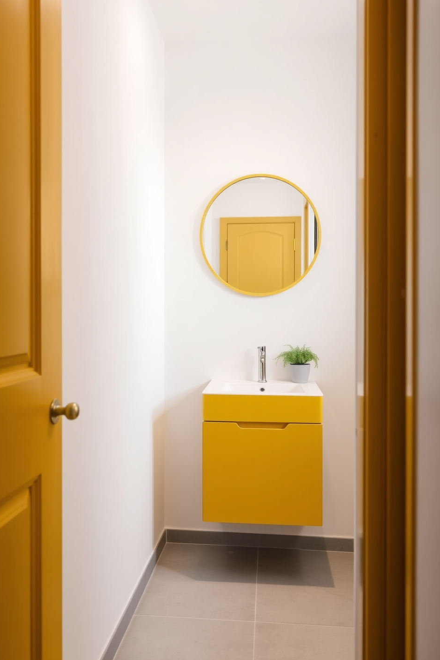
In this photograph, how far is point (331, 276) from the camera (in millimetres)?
2790

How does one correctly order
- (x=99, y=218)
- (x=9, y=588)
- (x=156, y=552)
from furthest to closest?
(x=156, y=552)
(x=99, y=218)
(x=9, y=588)

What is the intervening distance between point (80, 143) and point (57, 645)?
4.27 feet

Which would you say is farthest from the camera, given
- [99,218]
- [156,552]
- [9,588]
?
[156,552]

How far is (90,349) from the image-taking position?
1.64 metres

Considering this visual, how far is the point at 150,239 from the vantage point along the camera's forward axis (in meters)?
2.54

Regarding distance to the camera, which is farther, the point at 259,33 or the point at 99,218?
the point at 259,33

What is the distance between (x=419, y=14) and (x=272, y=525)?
244 centimetres

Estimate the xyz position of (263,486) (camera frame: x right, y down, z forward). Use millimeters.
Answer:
(196, 715, 2408)

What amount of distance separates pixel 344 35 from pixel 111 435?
7.66 ft

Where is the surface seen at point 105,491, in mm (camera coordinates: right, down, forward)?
(-387, 546, 1784)

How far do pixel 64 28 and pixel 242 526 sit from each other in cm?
238

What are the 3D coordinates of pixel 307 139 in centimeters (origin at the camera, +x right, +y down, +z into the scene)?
(46, -101, 279)

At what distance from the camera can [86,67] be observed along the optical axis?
1593mm

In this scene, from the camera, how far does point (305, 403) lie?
2.41m

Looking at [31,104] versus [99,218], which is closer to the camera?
[31,104]

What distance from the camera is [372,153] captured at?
95 cm

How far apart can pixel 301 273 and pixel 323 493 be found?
3.84 feet

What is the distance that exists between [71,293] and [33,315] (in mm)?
434

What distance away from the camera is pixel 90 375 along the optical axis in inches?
64.6

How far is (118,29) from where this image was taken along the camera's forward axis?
6.38ft

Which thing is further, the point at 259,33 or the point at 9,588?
the point at 259,33

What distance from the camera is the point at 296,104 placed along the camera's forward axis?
2.80 m
